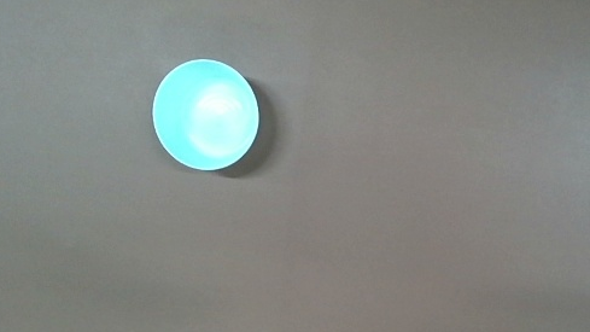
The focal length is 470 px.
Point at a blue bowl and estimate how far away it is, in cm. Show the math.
Pixel: (204, 106)
Opposite edges: (168, 151), (242, 77)
Size in pixels = sqrt((242 - 168)**2 + (151 - 77)**2) = 105 px
Actual size ~ 12.0 cm
Distance = focal length * actual size / size in pixels = 470 * 12.0 / 105 = 53.7 cm
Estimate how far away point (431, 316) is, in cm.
57.9
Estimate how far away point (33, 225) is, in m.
0.587
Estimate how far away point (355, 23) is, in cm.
53.3
